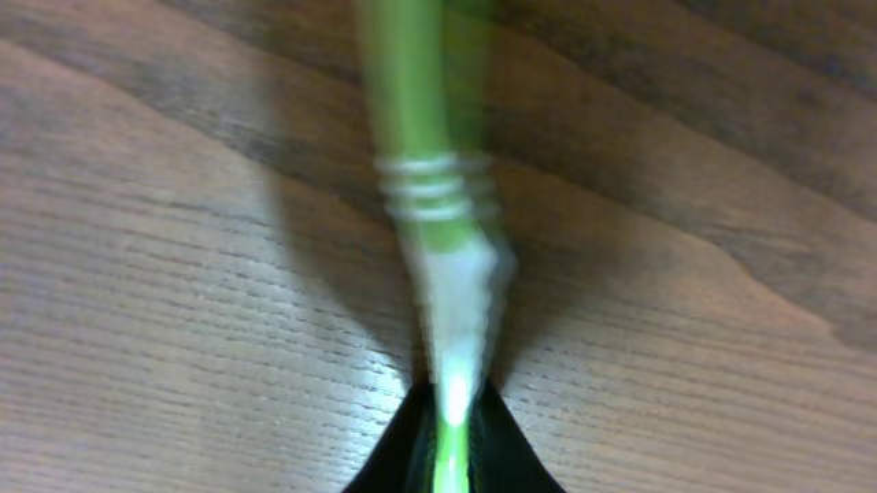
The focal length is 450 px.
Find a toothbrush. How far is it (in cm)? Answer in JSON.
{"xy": [425, 76], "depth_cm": 6.3}
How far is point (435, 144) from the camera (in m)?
0.068
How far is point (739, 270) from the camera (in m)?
0.080
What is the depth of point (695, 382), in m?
0.093
